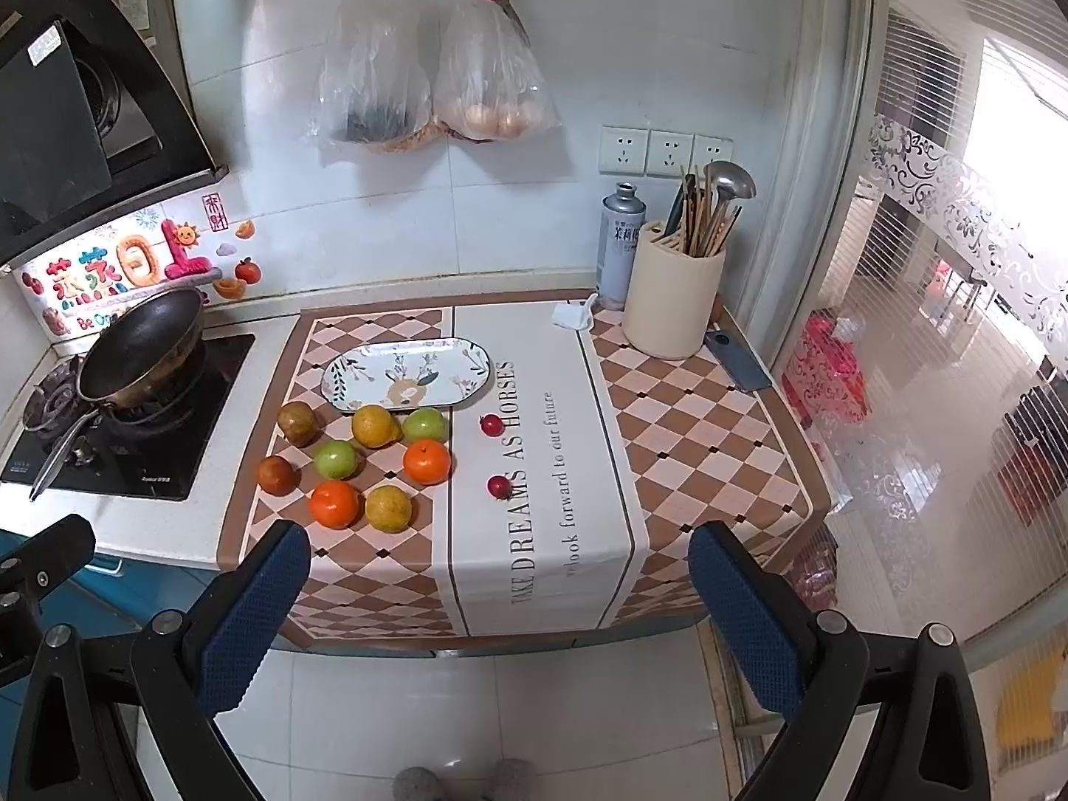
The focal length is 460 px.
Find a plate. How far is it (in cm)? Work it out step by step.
Position in the image: (434, 373)
Endpoints: (321, 382), (489, 369)
Apparent span = sqrt((489 - 321)^2 + (382 - 369)^2) = 169 px
Physical span: about 28.1 cm
Distance from the camera = focal length * physical span / apparent span = 460 * 28.1 / 169 = 76.5 cm
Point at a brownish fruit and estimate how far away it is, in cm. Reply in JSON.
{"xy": [274, 472], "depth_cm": 56.6}
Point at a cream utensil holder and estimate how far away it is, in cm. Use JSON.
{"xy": [672, 289], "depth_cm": 66.6}
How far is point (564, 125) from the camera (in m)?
0.678
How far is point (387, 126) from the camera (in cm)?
57.3
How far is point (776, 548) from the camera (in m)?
0.587
